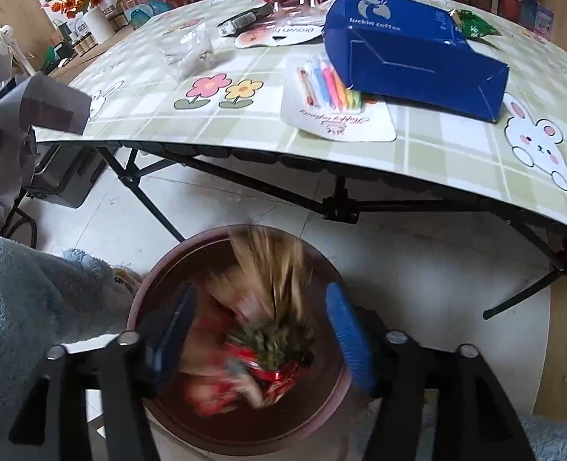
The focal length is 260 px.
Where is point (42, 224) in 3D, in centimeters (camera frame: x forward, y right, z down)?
(91.4, -120.6, -1.8)

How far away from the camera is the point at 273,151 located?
146 mm

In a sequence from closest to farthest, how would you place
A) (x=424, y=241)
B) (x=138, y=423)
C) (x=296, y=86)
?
(x=138, y=423) → (x=296, y=86) → (x=424, y=241)

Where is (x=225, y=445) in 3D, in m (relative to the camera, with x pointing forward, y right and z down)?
(0.193, -0.051, 0.215)

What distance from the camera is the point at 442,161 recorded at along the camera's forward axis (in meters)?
0.124

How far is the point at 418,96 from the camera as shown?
0.450 ft

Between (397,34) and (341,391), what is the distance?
0.279 metres

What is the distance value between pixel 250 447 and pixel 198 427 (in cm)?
6.7

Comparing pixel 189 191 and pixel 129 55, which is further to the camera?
pixel 189 191

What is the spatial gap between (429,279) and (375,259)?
149 mm

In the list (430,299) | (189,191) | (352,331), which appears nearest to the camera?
(352,331)

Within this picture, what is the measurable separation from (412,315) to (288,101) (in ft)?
1.815

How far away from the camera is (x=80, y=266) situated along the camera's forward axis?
0.362m

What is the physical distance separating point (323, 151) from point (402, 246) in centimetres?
55.6

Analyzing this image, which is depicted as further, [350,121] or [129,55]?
[129,55]

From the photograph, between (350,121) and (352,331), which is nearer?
(352,331)

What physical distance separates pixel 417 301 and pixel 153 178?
0.926 m

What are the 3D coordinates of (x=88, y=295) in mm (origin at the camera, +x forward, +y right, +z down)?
(352, -329, 116)

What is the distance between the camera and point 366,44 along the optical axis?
11.9 centimetres

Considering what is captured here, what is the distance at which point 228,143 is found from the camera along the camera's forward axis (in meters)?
0.155

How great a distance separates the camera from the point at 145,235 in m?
0.755

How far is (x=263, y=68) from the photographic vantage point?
0.650 feet

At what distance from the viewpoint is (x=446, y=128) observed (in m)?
0.135
